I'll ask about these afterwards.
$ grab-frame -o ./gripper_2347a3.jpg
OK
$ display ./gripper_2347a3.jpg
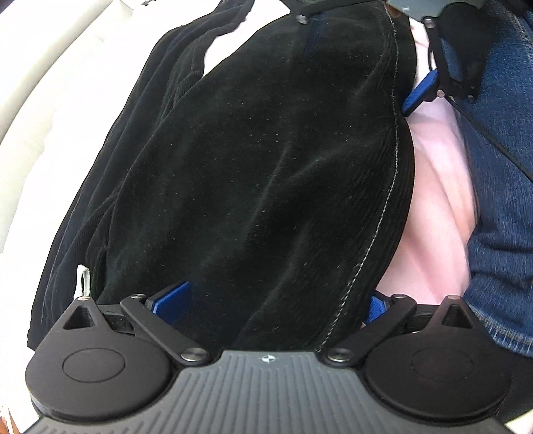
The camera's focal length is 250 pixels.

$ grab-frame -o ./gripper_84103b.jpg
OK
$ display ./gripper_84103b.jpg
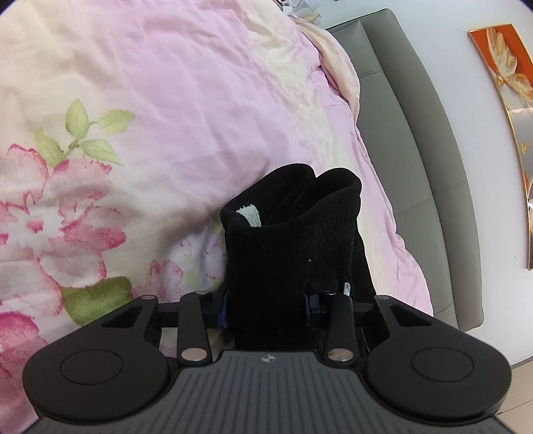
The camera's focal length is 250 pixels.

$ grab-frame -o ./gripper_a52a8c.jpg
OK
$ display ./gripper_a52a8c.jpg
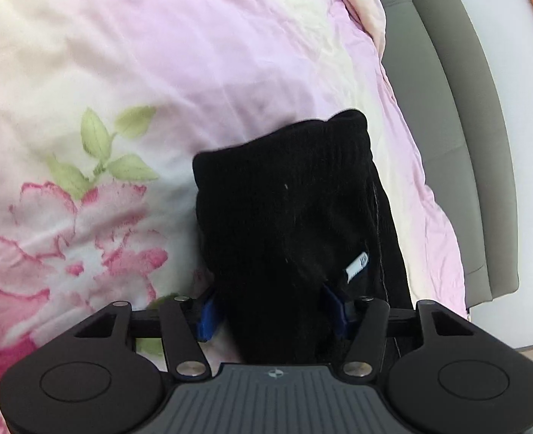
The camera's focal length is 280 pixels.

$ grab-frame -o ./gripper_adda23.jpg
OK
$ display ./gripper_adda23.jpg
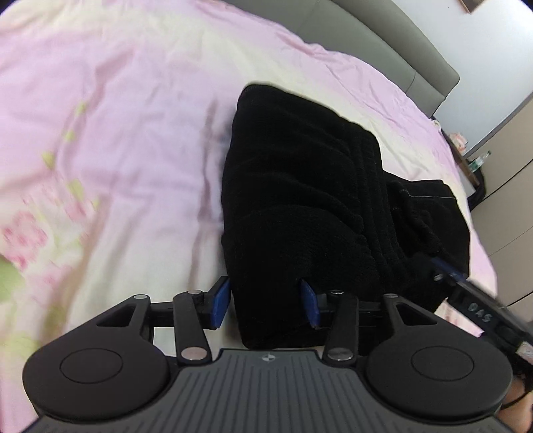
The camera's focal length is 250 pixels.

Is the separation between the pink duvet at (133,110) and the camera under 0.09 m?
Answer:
no
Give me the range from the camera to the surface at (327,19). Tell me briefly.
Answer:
The surface at (327,19) sits 0.767 m from the camera.
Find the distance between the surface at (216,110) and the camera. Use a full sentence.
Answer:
The surface at (216,110) lies at roughly 0.272 m from the camera.
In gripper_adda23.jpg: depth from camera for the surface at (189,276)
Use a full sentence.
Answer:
The camera is separated from the surface at (189,276) by 0.162 m.
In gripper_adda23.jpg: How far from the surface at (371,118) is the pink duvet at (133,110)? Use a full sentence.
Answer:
The distance from the pink duvet at (133,110) to the surface at (371,118) is 0.608 m.
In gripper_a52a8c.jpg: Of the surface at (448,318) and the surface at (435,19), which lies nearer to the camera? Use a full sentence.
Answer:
Of the surface at (448,318) and the surface at (435,19), the one in front from the camera's view is the surface at (448,318).
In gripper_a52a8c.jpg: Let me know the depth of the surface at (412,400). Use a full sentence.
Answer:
Seen from the camera, the surface at (412,400) lies at a depth of 0.044 m.
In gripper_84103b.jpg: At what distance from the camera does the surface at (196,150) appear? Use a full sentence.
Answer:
The camera is separated from the surface at (196,150) by 0.164 m.
